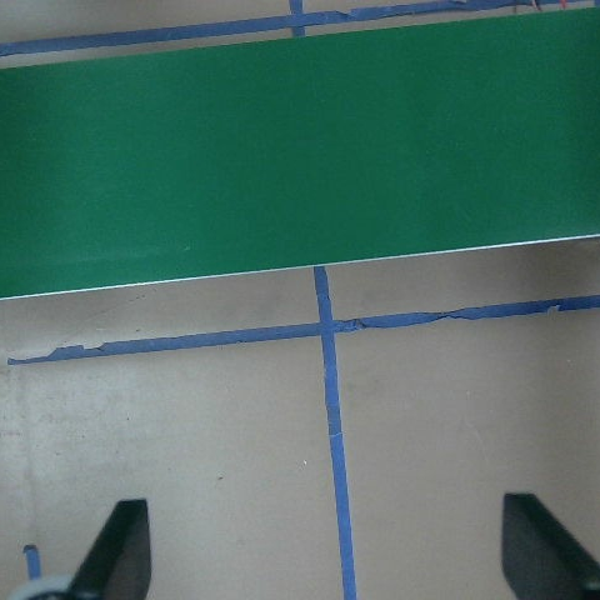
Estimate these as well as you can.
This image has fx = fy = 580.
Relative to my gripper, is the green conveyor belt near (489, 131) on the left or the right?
From the hand's current position, the green conveyor belt is to the right.
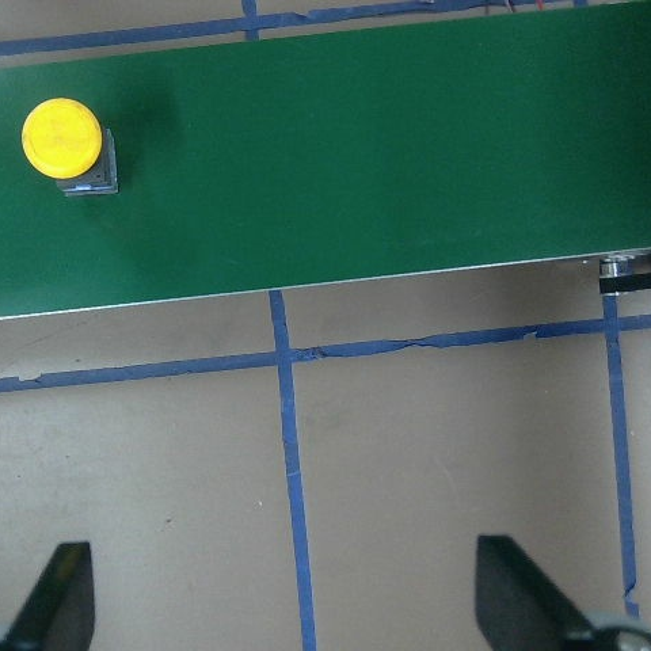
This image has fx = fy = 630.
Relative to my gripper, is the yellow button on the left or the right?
From the hand's current position, the yellow button is to the left.
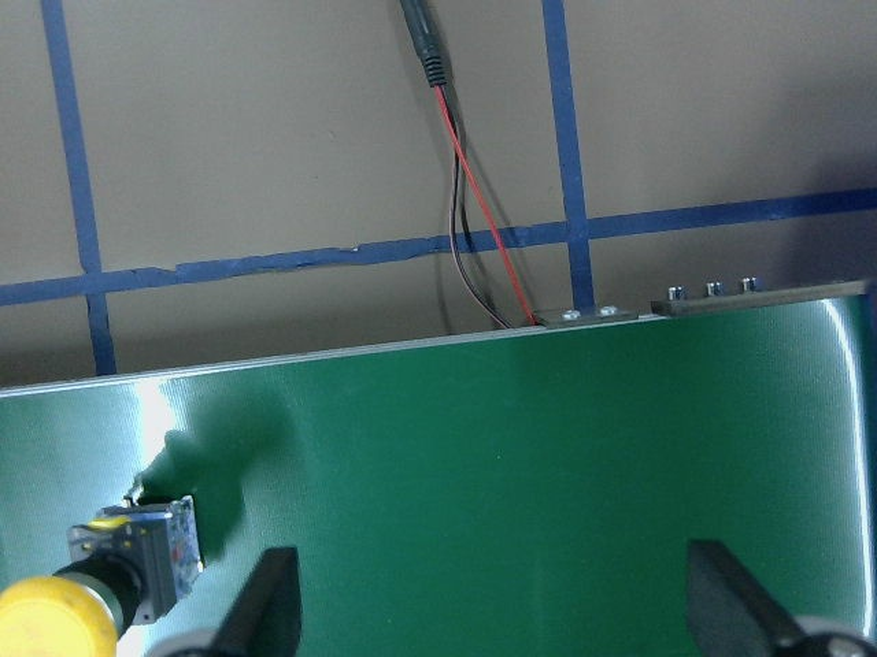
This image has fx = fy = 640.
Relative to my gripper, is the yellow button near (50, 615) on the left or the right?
From the hand's current position, the yellow button near (50, 615) is to the left.
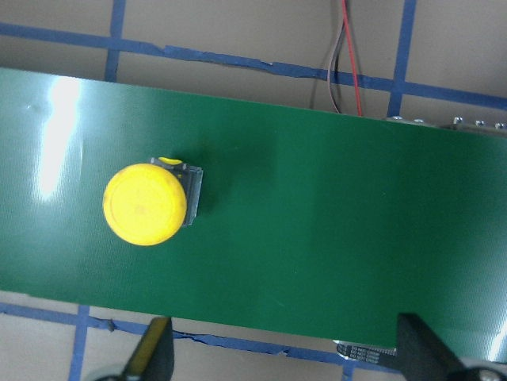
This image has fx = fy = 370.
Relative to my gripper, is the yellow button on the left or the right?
From the hand's current position, the yellow button is to the left.
